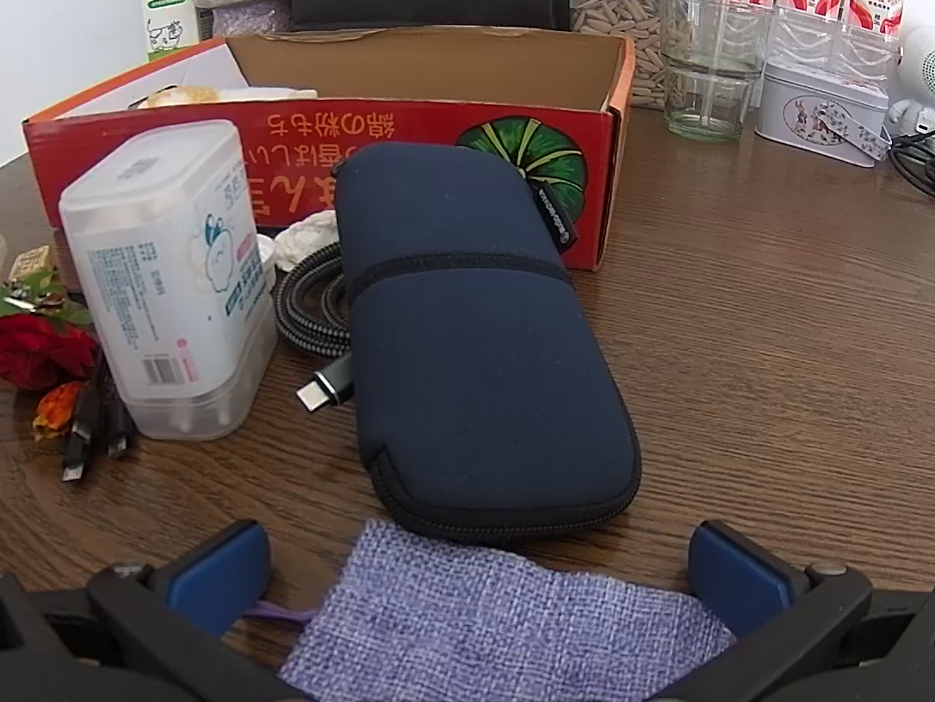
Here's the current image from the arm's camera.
As for the cardboard box and the purple cloth @ column 421, row 620, the farther away is the cardboard box.
To grasp the navy soft pouch, the gripper must open about 6 cm.
A straight line from the cardboard box @ column 555, row 122 to the purple cloth @ column 421, row 620 would be 18 cm long.
